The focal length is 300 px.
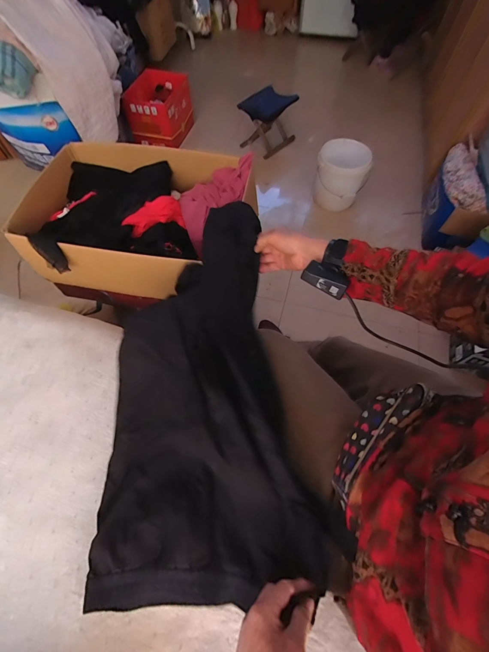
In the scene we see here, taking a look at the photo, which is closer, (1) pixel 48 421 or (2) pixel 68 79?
(1) pixel 48 421

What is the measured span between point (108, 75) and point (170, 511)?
5.625 ft

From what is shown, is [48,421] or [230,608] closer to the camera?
[230,608]

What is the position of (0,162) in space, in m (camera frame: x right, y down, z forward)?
(-1.360, -0.913, 1.667)

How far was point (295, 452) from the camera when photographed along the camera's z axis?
417mm

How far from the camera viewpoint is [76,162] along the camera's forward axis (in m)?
0.76

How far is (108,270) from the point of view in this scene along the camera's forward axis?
24.62 inches

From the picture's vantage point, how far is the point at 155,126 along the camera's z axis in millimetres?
1636

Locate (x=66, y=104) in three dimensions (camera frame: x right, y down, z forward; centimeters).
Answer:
(-76.3, -94.8, 127.9)

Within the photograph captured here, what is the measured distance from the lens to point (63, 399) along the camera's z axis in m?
0.53

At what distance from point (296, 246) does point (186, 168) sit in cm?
43.9

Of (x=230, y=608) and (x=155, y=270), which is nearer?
(x=230, y=608)

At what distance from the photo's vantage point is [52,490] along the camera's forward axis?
465mm

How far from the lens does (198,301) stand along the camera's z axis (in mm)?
511

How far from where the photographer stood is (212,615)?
0.41 meters

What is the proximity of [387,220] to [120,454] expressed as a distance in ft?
5.20

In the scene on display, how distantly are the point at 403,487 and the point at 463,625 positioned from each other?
0.11 meters

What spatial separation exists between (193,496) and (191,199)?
2.048ft

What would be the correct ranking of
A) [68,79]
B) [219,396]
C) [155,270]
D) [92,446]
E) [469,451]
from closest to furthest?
[469,451], [219,396], [92,446], [155,270], [68,79]

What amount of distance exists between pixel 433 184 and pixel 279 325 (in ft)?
3.15

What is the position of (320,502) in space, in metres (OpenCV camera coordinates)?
(0.097, 0.226, 0.383)

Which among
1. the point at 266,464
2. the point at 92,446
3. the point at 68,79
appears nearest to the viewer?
the point at 266,464

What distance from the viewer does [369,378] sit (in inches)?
24.05
